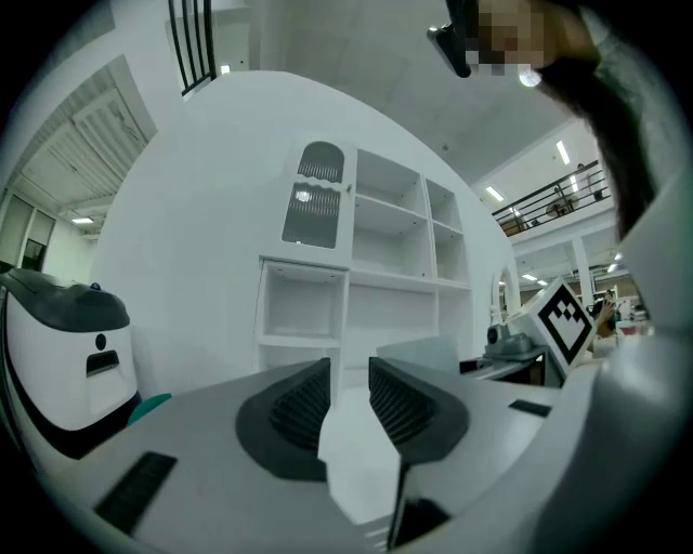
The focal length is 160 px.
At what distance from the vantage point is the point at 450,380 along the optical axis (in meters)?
0.067

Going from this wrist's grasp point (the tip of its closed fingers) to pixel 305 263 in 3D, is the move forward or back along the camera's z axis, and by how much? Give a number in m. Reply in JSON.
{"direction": "forward", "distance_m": 0.397}

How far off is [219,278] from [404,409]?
2.709 feet

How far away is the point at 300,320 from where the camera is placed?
69.3 cm

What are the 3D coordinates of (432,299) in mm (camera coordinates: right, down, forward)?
(535, 133, 958)

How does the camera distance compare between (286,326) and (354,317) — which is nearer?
(286,326)

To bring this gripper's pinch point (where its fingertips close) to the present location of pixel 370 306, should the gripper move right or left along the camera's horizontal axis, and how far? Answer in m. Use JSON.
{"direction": "right", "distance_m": 0.110}

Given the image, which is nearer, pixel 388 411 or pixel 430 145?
pixel 388 411

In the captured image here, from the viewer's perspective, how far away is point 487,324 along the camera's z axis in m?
1.129

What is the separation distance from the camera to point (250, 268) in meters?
0.676

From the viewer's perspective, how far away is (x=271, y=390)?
67mm

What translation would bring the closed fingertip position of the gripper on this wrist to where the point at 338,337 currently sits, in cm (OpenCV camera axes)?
(-3.9, 14.7, 42.4)

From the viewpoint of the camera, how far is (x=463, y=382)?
2.42 inches

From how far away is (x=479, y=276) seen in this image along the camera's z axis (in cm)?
116.5

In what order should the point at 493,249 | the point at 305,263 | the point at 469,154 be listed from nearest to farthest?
1. the point at 305,263
2. the point at 493,249
3. the point at 469,154

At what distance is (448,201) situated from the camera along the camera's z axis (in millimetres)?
892

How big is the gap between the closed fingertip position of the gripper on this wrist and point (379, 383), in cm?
2.5

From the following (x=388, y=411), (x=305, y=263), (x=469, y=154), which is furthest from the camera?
(x=469, y=154)

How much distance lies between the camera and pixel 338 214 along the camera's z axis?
565 millimetres

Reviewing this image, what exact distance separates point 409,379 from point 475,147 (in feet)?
19.222

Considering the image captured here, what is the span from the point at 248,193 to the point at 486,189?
6515mm

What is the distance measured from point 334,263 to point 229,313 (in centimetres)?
52.2

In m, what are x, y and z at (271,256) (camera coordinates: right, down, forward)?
(-0.231, -0.064, 0.467)

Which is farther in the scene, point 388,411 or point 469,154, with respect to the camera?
point 469,154

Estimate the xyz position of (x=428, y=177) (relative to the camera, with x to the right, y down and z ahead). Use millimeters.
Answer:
(467, -582, 806)

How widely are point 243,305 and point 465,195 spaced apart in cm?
203.2

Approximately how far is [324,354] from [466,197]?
6.104 ft
